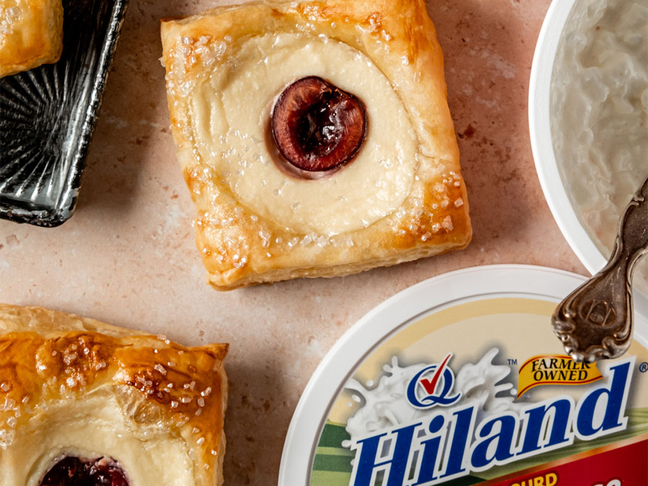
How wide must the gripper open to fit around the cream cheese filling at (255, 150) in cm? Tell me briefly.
Roughly 6.1 cm.
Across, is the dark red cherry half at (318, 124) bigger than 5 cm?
Nope.
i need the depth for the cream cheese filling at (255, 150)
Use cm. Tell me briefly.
Somewhere near 26.5 cm.
